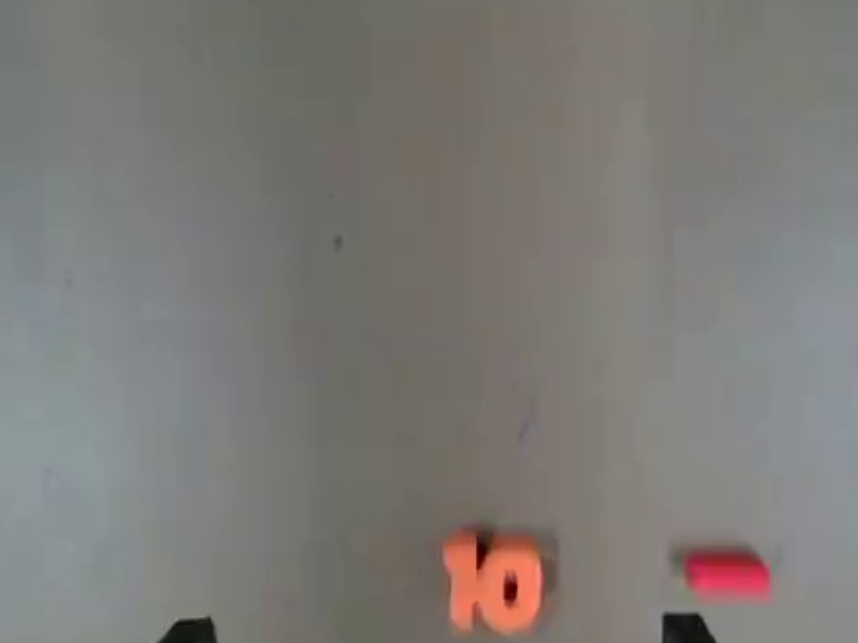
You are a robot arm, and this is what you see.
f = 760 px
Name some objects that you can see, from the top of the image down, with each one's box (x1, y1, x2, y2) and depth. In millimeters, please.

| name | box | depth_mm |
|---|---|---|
| orange number 10 | [443, 531, 543, 635] | 310 |
| red block | [685, 551, 771, 602] | 305 |

